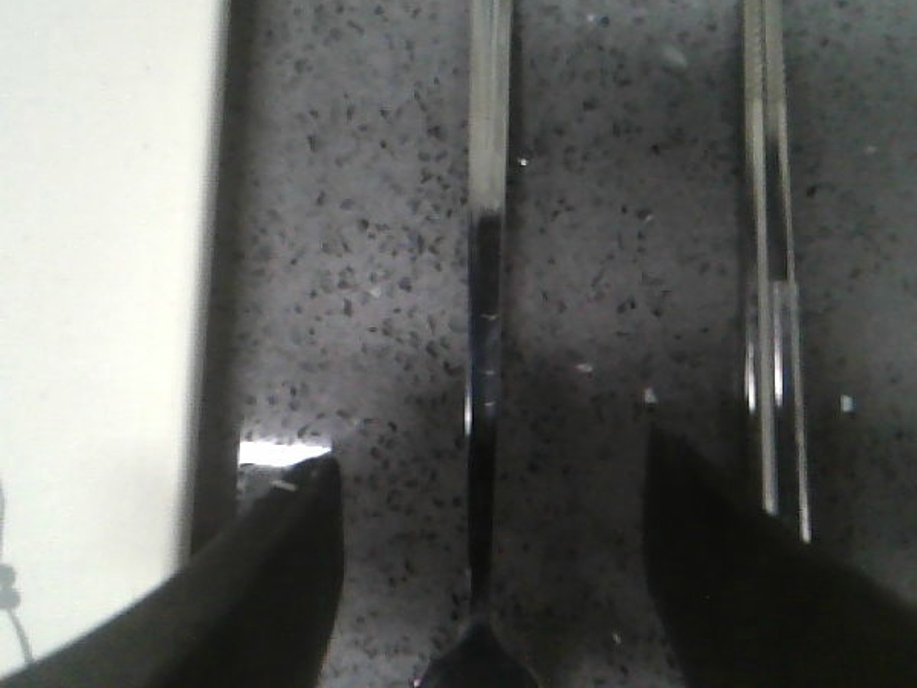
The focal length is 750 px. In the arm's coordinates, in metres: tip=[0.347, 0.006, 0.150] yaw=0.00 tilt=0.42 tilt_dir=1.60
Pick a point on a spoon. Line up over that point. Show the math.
Spoon: at (477, 664)
Going straight down, the gripper lands at: (504, 474)
Error right in the picture ≈ -0.005 m
Error up in the picture ≈ -0.031 m
Picture right, in the arm's axes = (cos(yaw), sin(yaw)) = (cos(0.00), sin(0.00)) = (1.000, 0.000)
Picture up, in the arm's axes = (-sin(yaw), cos(yaw)) = (0.000, 1.000)
Move = error right * picture right + error up * picture up = -0.005 * (1.000, 0.000) + (-0.031) * (0.000, 1.000) = (-0.005, -0.031) m
Target = tip + move = (0.347, 0.006) + (-0.005, -0.031) = (0.342, -0.025) m
Distance to move = sqrt((-0.005)^2 + (-0.031)^2) = 0.031 m
Lined up before moving (within 0.02 m)? 0.031 >= 0.02, so no
